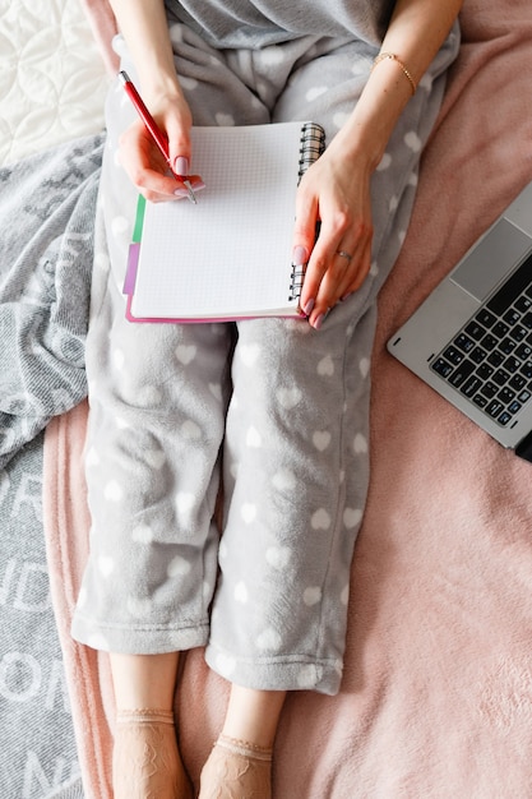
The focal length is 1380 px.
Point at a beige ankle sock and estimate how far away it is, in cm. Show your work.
Location: (148, 757)
Edges: (135, 710), (158, 798)
Size in pixels = sqrt((158 - 135)**2 + (798 - 710)**2) = 91 px
True size ~ 9.2 cm
Depth = focal length * true size / size in pixels = 1380 * 9.2 / 91 = 139.5 cm
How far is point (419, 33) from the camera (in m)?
1.508
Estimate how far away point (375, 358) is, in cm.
154.2
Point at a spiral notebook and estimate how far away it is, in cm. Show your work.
Location: (226, 230)
Edges: (165, 319), (300, 123)
Size in pixels = sqrt((300 - 165)**2 + (319 - 123)**2) = 238 px
True size ~ 25.3 cm
Depth = focal length * true size / size in pixels = 1380 * 25.3 / 238 = 146.7 cm
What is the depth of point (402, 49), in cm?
150.4
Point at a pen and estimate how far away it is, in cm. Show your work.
Location: (153, 128)
Edges: (120, 72), (195, 202)
Size in pixels = sqrt((195 - 120)**2 + (202 - 72)**2) = 150 px
True size ~ 15.6 cm
Depth = focal length * true size / size in pixels = 1380 * 15.6 / 150 = 143.5 cm
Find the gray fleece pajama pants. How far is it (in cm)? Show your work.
Location: (236, 411)
Edges: (211, 666), (292, 44)
Size in pixels = sqrt((292 - 211)**2 + (666 - 44)**2) = 627 px
True size ~ 65.8 cm
Depth = focal length * true size / size in pixels = 1380 * 65.8 / 627 = 144.8 cm
